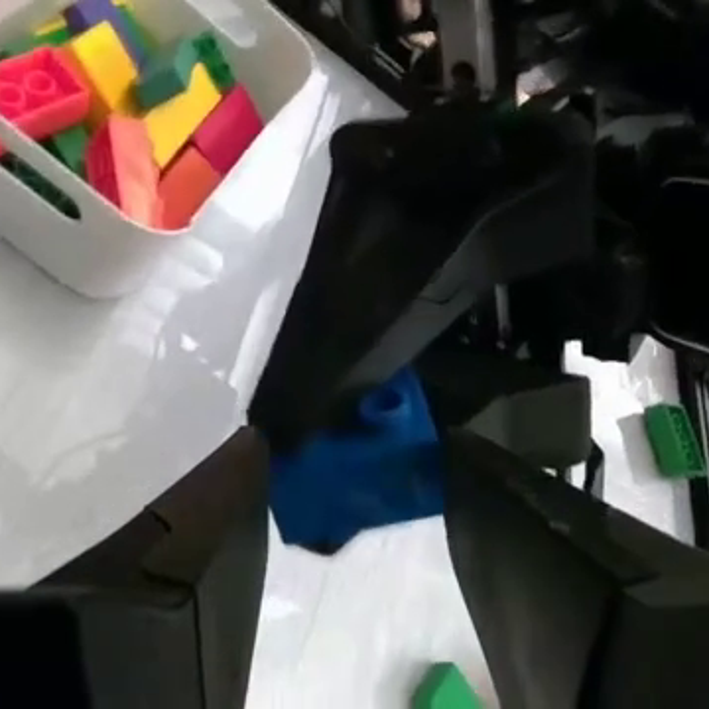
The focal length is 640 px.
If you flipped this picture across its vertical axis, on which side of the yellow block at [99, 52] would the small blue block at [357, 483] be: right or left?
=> left
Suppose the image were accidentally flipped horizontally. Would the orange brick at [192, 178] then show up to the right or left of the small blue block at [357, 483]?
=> right
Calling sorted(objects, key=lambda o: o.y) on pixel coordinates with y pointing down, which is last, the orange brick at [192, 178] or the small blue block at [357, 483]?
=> the small blue block
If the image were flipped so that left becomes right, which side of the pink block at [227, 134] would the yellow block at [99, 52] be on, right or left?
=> right
